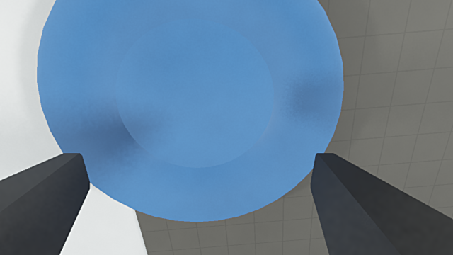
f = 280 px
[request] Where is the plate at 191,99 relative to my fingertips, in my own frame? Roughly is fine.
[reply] Left by 0.01 meters, then up by 0.00 meters, then forward by 0.06 meters.
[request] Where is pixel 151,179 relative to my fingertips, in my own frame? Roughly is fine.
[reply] Left by 0.04 meters, then down by 0.05 meters, then forward by 0.05 meters.
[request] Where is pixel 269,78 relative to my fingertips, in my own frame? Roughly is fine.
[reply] Right by 0.03 meters, then up by 0.01 meters, then forward by 0.07 meters.
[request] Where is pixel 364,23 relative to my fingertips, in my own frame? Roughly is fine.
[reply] Right by 0.08 meters, then up by 0.04 meters, then forward by 0.07 meters.
